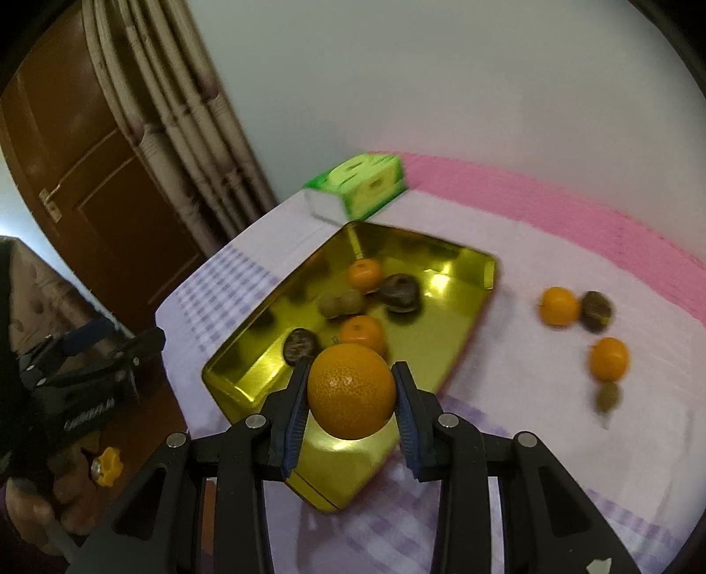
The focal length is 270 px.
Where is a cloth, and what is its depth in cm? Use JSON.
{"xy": [520, 377], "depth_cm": 20.3}
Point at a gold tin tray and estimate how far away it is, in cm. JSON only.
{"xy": [457, 276], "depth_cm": 28.4}
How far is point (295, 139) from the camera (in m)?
0.800
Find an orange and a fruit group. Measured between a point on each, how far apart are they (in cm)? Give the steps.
Orange: at (351, 393), depth ≈ 9.7 cm
Fruit group: at (364, 330), depth ≈ 24.0 cm
Offset in the image plane ≈ 1.3 cm
Depth offset = 24.0 - 9.7 = 14.3 cm
Straight-line distance = √(offset in the image plane² + depth offset²) = √(1.3² + 14.3²) = 14.4 cm
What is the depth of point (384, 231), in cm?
31.2
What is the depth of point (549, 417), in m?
0.170
